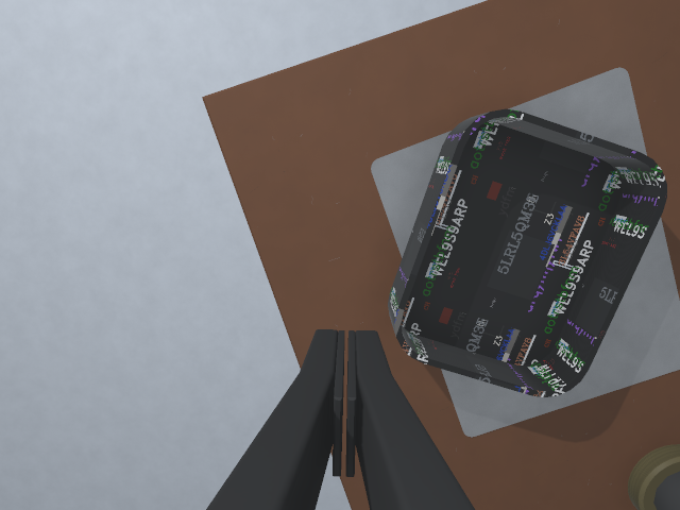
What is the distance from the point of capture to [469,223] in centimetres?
41.6

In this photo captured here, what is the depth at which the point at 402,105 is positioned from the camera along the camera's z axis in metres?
0.40

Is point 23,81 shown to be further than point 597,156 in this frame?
Yes

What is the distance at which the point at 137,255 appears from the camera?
4.510 ft

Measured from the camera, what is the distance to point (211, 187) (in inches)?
52.43

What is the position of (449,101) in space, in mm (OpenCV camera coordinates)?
(96, -134, 398)

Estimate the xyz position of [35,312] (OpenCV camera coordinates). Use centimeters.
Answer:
(-94.2, 17.9, 141.3)

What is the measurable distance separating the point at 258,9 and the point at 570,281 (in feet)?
3.75

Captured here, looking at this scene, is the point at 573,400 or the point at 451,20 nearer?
the point at 451,20

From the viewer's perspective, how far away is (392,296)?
41.5 centimetres

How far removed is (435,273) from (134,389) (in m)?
1.35

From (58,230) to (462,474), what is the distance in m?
1.34

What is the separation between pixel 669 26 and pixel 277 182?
1.177 ft

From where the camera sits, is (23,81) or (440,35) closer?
(440,35)

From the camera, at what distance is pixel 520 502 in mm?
484

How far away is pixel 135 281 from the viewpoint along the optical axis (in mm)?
1391

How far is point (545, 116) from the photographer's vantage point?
399mm

